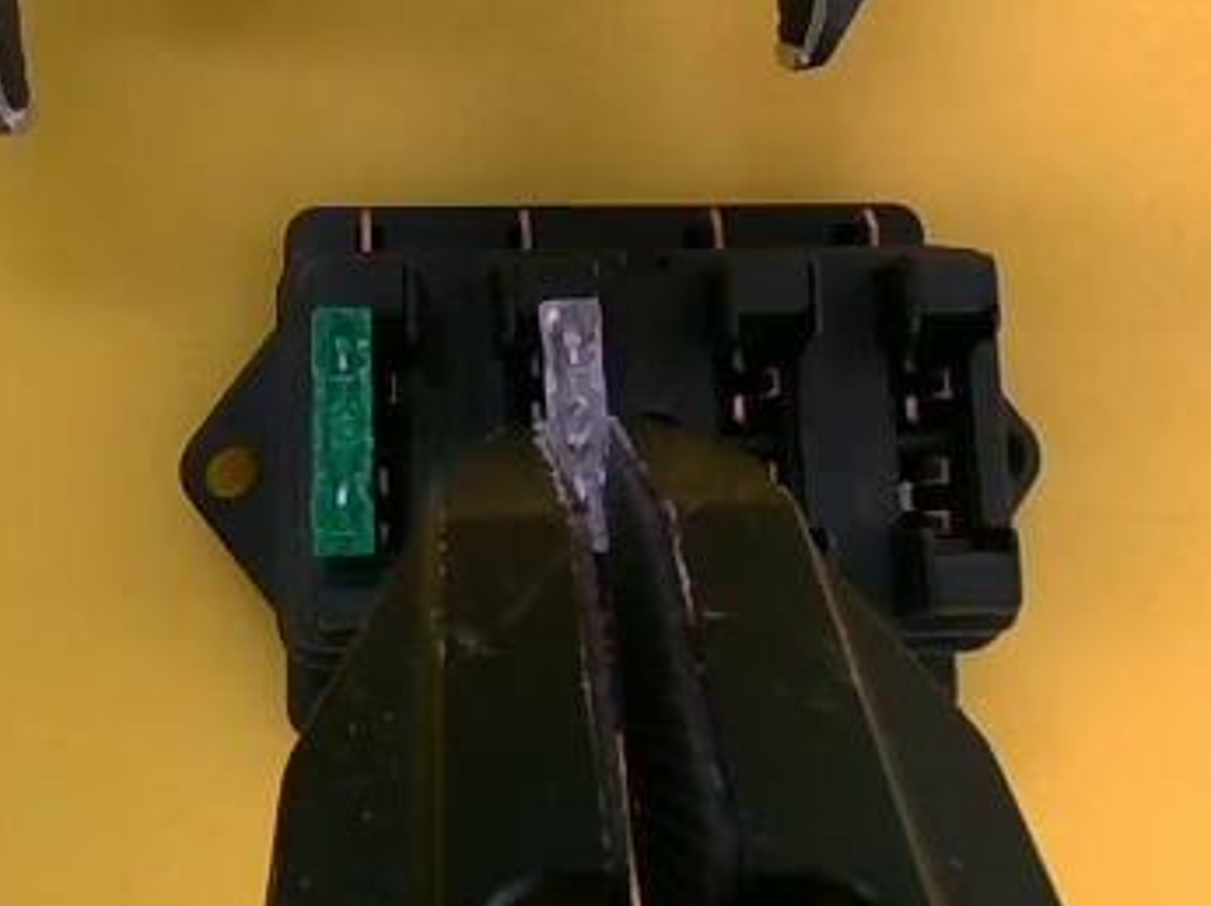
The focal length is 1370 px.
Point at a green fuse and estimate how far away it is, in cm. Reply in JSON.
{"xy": [344, 519], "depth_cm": 10.9}
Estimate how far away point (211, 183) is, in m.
0.143
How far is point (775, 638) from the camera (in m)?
0.069
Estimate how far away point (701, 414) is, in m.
0.119
